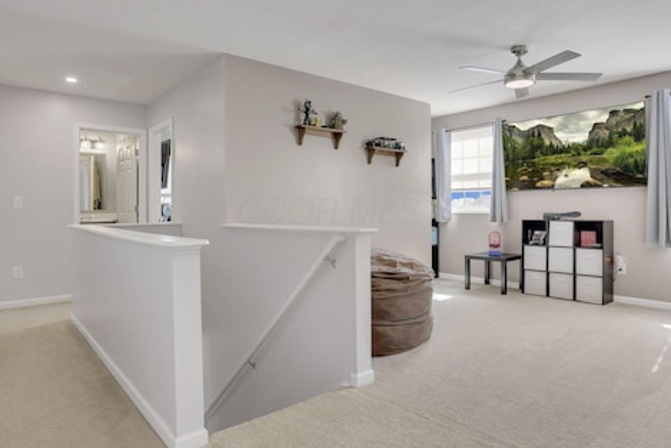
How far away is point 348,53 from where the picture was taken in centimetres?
389

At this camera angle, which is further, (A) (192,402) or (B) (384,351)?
(B) (384,351)

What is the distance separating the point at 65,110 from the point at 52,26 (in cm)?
211

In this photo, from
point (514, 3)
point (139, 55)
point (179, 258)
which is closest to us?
point (179, 258)

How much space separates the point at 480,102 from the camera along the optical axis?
18.9 feet

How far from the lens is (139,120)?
5.54 metres

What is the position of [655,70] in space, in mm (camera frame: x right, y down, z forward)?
(3284, -1575, 4462)

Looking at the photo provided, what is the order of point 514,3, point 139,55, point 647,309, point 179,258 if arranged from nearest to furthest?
point 179,258, point 514,3, point 139,55, point 647,309

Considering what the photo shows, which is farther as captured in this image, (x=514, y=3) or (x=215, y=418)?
(x=215, y=418)

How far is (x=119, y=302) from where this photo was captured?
2.72m

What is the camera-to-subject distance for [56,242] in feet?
16.3

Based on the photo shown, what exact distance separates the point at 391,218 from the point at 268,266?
7.77 feet

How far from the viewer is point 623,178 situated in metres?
4.85

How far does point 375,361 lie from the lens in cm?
310

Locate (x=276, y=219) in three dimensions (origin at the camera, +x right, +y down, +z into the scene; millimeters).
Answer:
(-579, -46, 4241)

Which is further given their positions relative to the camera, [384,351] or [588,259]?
[588,259]

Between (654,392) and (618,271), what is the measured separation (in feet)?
8.86

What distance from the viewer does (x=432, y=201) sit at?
266 inches

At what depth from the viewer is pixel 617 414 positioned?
2339 millimetres

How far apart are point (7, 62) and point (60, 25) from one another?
125 centimetres

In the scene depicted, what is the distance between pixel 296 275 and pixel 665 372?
2531 mm

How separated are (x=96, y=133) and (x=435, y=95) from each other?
183 inches

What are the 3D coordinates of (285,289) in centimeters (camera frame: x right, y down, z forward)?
(-38, 50, 331)
